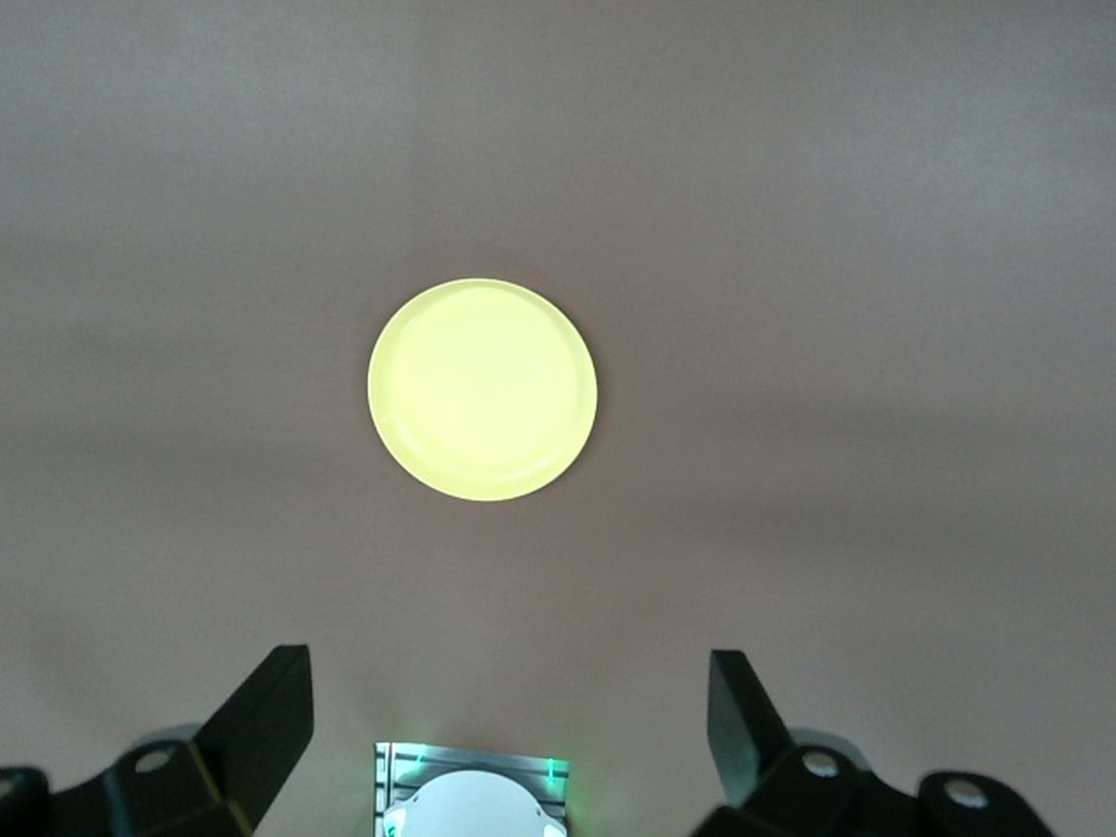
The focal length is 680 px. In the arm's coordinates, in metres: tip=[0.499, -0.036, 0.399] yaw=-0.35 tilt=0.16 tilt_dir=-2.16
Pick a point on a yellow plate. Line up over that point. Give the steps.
Yellow plate: pixel (482, 379)
Where the gripper would land: (562, 361)
Offset right in the picture ≈ -0.066 m
Offset up in the picture ≈ -0.015 m
Picture right, in the arm's axes = (cos(yaw), sin(yaw)) = (cos(-0.35), sin(-0.35)) = (0.939, -0.343)
Picture up, in the arm's axes = (-sin(yaw), cos(yaw)) = (0.343, 0.939)
Move = offset right × picture right + offset up × picture up = -0.066 × (0.939, -0.343) + (-0.015) × (0.343, 0.939) = (-0.067, 0.009) m
New position = tip + move = (0.499, -0.036) + (-0.067, 0.009) = (0.432, -0.027) m
Distance to move = √((-0.067)² + 0.009²) = 0.068 m
Lined up before the move (within 0.02 m)? 0.068 ≥ 0.02, so no
